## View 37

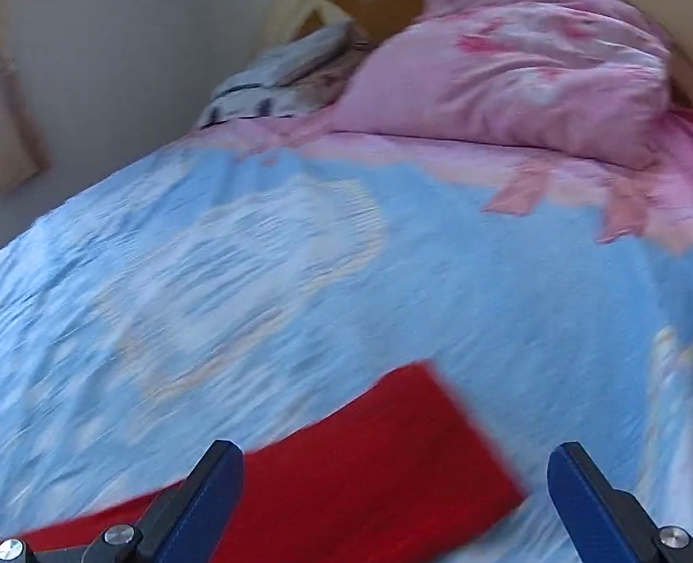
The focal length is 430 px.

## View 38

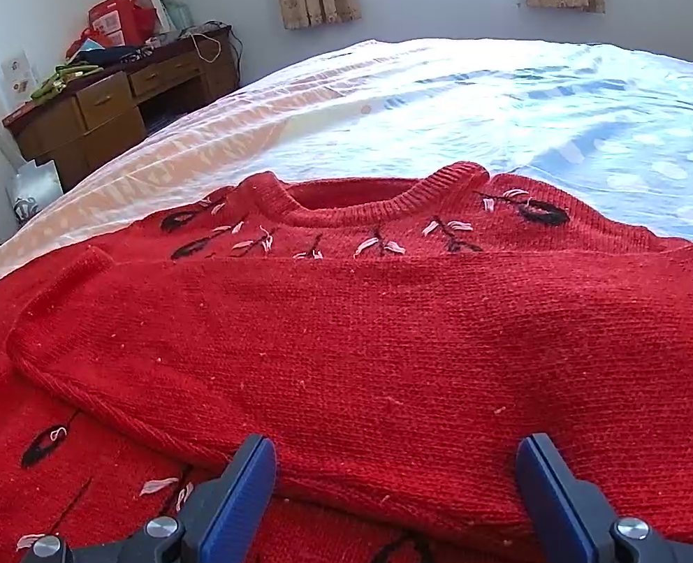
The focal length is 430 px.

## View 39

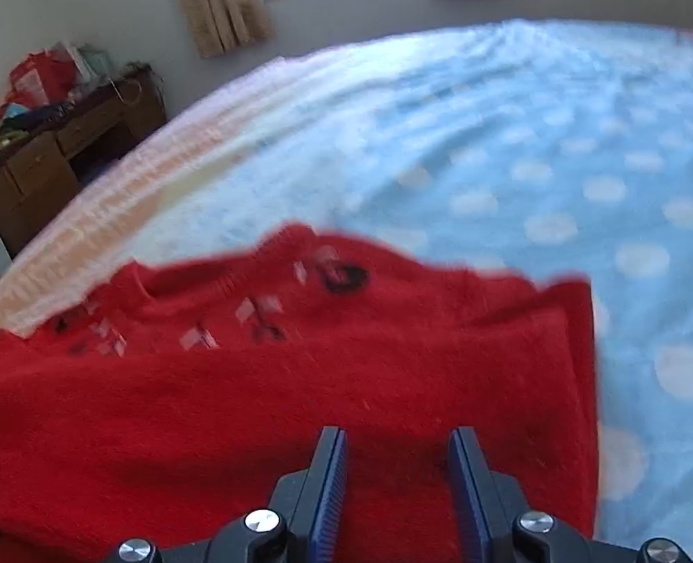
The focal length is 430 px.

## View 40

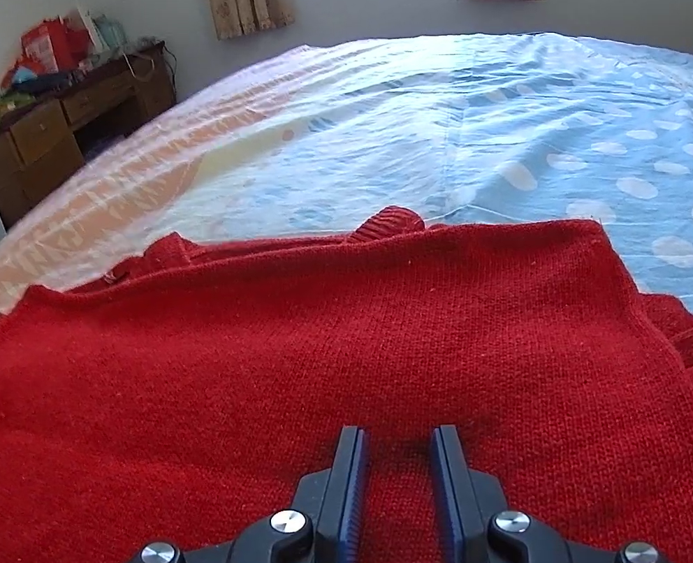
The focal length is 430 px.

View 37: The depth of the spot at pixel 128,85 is one hundred seventy-two centimetres.
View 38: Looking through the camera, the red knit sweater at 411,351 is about fourteen centimetres away.
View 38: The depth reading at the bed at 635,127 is thirty-two centimetres.
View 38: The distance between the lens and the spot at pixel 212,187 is thirty-four centimetres.
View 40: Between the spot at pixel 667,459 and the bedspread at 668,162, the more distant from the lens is the bedspread at 668,162.
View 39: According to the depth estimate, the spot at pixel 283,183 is thirty-five centimetres from the camera.
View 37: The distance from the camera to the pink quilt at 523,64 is fifty centimetres.
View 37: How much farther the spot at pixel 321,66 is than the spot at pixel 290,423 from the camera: eighty-one centimetres.
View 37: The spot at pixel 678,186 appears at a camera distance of thirty-six centimetres.
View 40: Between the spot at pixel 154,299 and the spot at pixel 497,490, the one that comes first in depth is the spot at pixel 497,490.
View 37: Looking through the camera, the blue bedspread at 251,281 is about thirty-six centimetres away.
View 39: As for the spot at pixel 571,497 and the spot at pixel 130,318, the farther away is the spot at pixel 130,318.
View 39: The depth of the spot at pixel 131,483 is fourteen centimetres.
